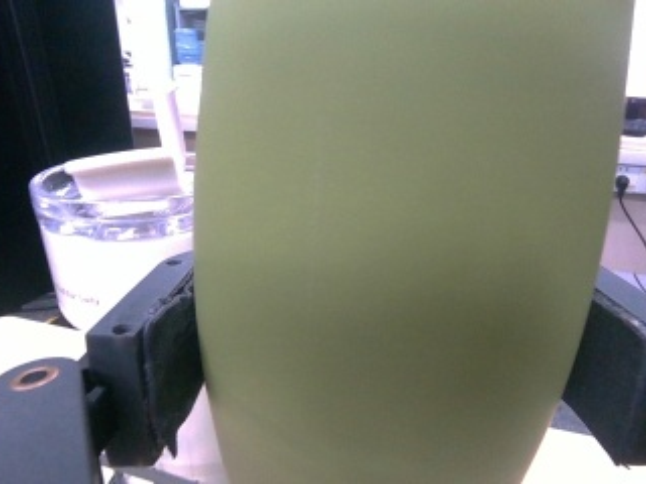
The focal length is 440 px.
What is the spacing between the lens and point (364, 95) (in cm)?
5.0

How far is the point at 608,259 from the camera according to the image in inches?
55.10

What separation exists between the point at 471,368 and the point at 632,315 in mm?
32

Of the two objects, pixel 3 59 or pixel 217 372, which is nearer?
pixel 217 372

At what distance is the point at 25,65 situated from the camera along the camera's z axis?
117.9cm

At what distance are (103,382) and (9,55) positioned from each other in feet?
4.791

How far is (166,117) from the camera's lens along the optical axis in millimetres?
224

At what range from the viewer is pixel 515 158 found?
0.170 ft

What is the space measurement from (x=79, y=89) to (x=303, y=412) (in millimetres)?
1437

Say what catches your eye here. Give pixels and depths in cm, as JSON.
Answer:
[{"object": "green rounded bottle", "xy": [410, 243], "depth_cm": 5.4}]

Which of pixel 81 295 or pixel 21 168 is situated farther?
pixel 21 168

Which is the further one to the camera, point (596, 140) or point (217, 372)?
point (217, 372)

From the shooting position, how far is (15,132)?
49.99 inches

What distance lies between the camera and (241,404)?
0.237 ft

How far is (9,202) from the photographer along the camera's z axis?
128.1 centimetres

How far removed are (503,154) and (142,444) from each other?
2.75 inches

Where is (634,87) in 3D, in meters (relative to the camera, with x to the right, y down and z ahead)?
(1.099, -0.545, 1.510)

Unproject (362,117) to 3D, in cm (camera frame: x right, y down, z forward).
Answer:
(0.5, -1.4, 5.1)
